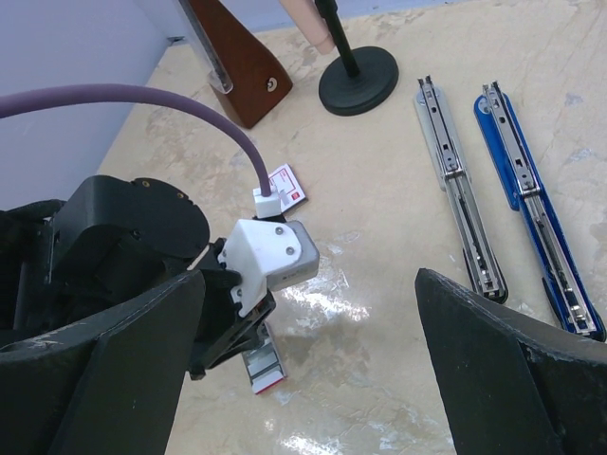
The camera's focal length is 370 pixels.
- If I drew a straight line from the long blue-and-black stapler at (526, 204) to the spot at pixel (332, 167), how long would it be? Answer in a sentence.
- They're about 232 mm apart.
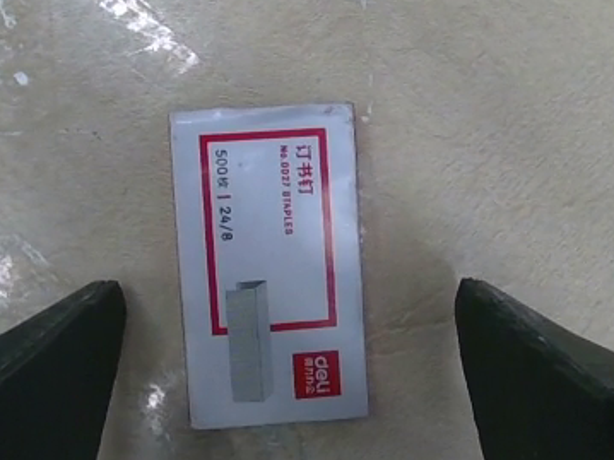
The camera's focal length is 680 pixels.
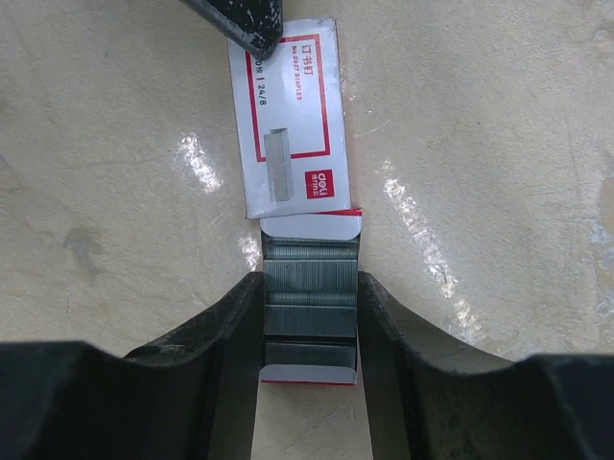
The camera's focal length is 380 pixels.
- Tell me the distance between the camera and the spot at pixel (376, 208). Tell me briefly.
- Roughly 149 mm from the viewpoint.
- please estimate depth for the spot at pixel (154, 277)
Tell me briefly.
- Approximately 155 mm.
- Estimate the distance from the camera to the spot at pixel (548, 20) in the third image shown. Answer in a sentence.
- Its depth is about 139 mm.
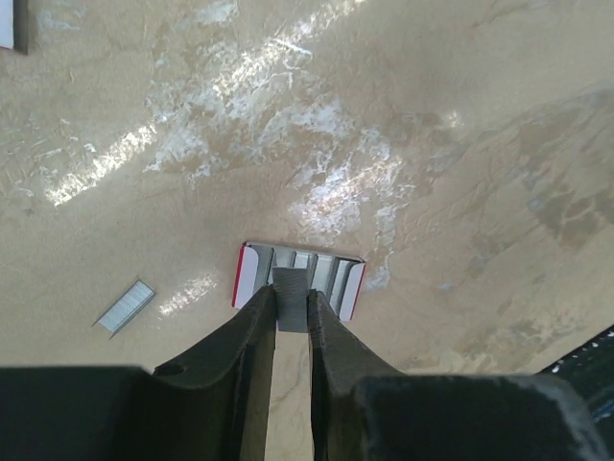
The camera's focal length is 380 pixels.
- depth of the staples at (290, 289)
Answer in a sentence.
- The staples at (290, 289) sit about 136 mm away.
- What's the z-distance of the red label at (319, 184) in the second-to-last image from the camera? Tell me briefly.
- 137 mm from the camera.
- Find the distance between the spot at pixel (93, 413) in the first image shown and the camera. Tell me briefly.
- Depth: 77 mm.
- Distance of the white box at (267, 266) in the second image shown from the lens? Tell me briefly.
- Around 144 mm.
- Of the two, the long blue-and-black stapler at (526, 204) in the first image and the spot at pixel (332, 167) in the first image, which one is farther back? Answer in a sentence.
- My answer is the spot at pixel (332, 167) in the first image.
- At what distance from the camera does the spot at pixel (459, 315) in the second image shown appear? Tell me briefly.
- 148 mm, roughly.
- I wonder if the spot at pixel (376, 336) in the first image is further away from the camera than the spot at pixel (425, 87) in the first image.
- no
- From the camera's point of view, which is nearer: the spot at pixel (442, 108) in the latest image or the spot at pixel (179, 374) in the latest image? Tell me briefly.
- the spot at pixel (179, 374) in the latest image
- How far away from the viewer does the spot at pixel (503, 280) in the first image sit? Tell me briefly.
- Around 324 mm.
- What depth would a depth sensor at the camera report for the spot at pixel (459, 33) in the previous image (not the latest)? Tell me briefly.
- 140 mm or so.
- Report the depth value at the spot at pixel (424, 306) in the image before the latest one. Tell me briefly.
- Roughly 153 mm.
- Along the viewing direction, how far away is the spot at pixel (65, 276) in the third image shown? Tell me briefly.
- 157 mm or so.
